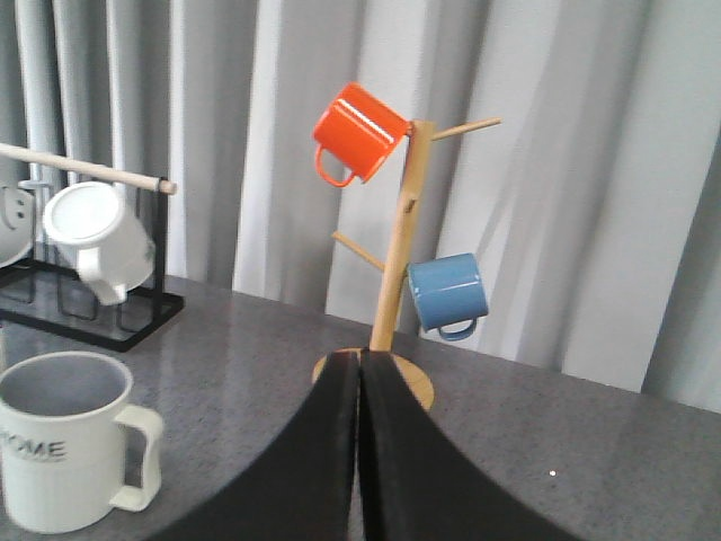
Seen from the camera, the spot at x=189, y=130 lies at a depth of 28.6 inches.
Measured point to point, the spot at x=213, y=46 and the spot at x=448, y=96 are 12.1 inches apart.
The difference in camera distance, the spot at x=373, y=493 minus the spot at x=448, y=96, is -22.7 inches.
